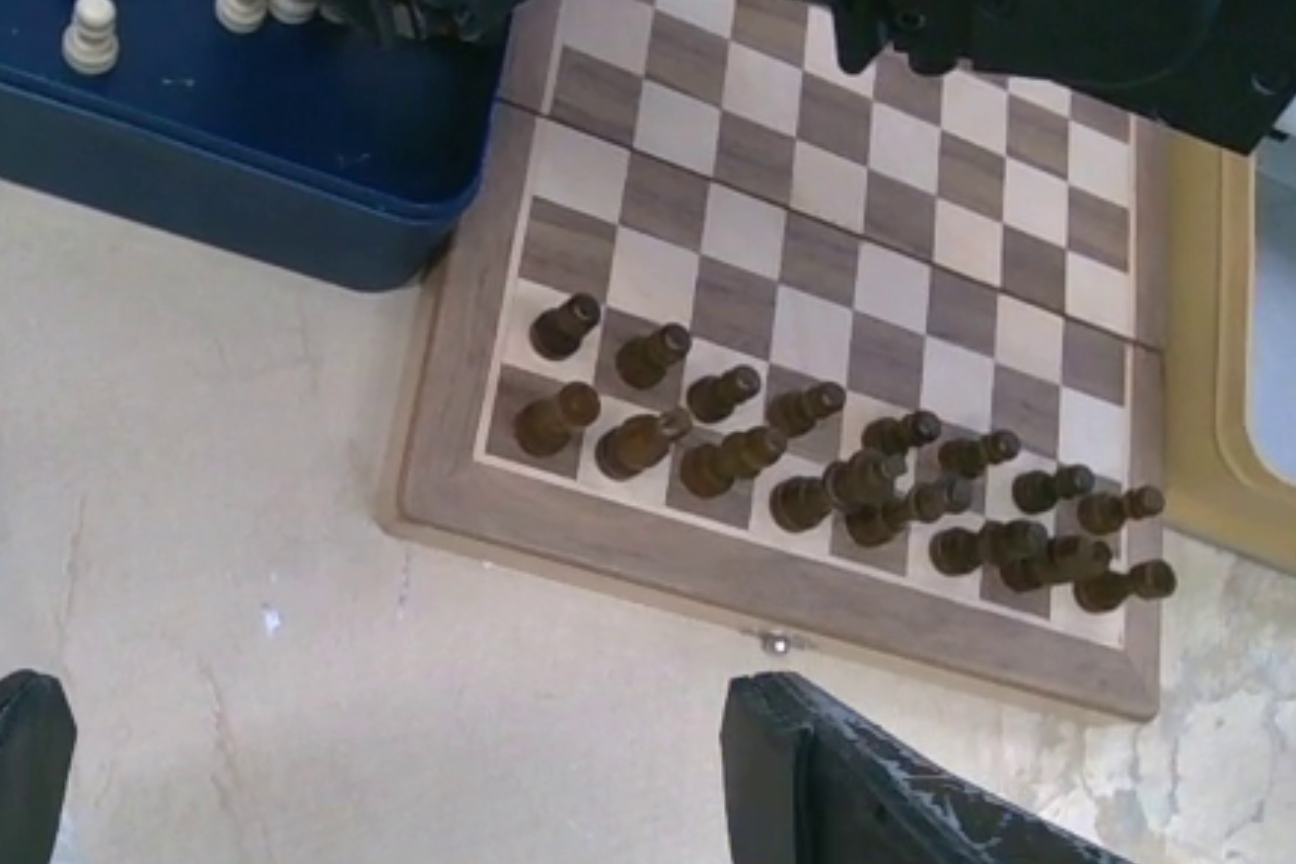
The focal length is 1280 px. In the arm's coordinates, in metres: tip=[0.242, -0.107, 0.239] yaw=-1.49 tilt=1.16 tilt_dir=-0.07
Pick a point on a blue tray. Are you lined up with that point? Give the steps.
Blue tray: at (226, 155)
Spot straight below the gripper: (171, 802)
Gap right in the image: about -0.004 m
Gap up in the image: about 0.168 m
Image right, in the arm's axes = (cos(yaw), sin(yaw)) = (cos(-1.49), sin(-1.49)) = (0.081, -0.997)
Image up, in the arm's axes = (-sin(yaw), cos(yaw)) = (0.997, 0.081)
Move = gap right * image right + gap up * image up = -0.004 * (0.081, -0.997) + 0.168 * (0.997, 0.081) = (0.167, 0.018) m
Goal = tip + move = (0.242, -0.107) + (0.167, 0.018) = (0.409, -0.089) m
Distance to move = sqrt(0.167^2 + 0.018^2) = 0.168 m
Lined up (within 0.02 m)? 0.168 >= 0.02, so no
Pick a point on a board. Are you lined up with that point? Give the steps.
Board: at (942, 279)
Spot straight below the gripper: (171, 802)
Gap right in the image: about 0.257 m
Gap up in the image: about 0.188 m
Image right, in the arm's axes = (cos(yaw), sin(yaw)) = (cos(-1.49), sin(-1.49)) = (0.081, -0.997)
Image up, in the arm's axes = (-sin(yaw), cos(yaw)) = (0.997, 0.081)
Move = gap right * image right + gap up * image up = 0.257 * (0.081, -0.997) + 0.188 * (0.997, 0.081) = (0.208, -0.241) m
Goal = tip + move = (0.242, -0.107) + (0.208, -0.241) = (0.450, -0.348) m
Distance to move = sqrt(0.208^2 + (-0.241)^2) = 0.318 m
Lined up (within 0.02 m)? 0.318 >= 0.02, so no
